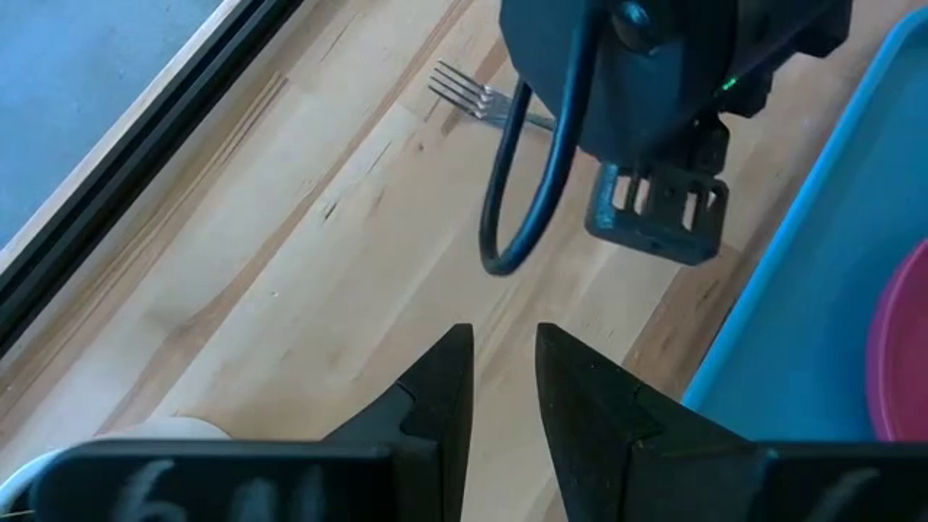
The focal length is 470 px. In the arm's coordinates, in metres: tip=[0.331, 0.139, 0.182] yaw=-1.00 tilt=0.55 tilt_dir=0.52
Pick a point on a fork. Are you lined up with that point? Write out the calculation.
Fork: at (458, 89)
Spot straight below the gripper: (476, 355)
Offset right in the image ≈ -0.010 m
Offset up in the image ≈ 0.181 m
Image right, in the arm's axes = (cos(yaw), sin(yaw)) = (cos(-1.00), sin(-1.00)) = (0.540, -0.841)
Image up, in the arm's axes = (-sin(yaw), cos(yaw)) = (0.841, 0.540)
Move = offset right × image right + offset up × image up = -0.010 × (0.540, -0.841) + 0.181 × (0.841, 0.540) = (0.147, 0.106) m
New position = tip + move = (0.331, 0.139) + (0.147, 0.106) = (0.478, 0.245) m
Distance to move = √(0.147² + 0.106²) = 0.181 m
Lined up (within 0.02 m)? 0.181 ≥ 0.02, so no
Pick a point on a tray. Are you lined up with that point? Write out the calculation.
Tray: at (777, 382)
Spot straight below the gripper: (476, 355)
Offset right in the image ≈ 0.197 m
Offset up in the image ≈ -0.019 m
Image right, in the arm's axes = (cos(yaw), sin(yaw)) = (cos(-1.00), sin(-1.00)) = (0.540, -0.841)
Image up, in the arm's axes = (-sin(yaw), cos(yaw)) = (0.841, 0.540)
Move = offset right × image right + offset up × image up = 0.197 × (0.540, -0.841) + (-0.019) × (0.841, 0.540) = (0.090, -0.176) m
New position = tip + move = (0.331, 0.139) + (0.090, -0.176) = (0.421, -0.037) m
Distance to move = √(0.090² + (-0.176)²) = 0.198 m
Lined up (within 0.02 m)? 0.198 ≥ 0.02, so no
